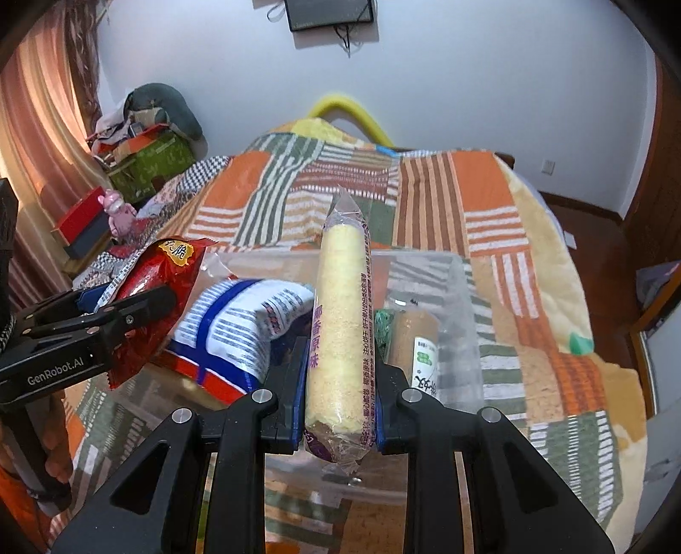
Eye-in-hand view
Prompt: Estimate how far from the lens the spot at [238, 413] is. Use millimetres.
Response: 66 mm

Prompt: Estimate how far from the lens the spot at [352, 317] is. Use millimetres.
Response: 91 mm

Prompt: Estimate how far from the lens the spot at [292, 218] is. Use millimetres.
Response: 431 mm

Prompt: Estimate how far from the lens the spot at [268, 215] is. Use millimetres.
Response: 454 mm

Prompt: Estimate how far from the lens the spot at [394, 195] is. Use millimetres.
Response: 436 mm

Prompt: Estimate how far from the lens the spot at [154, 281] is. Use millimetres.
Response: 134 mm

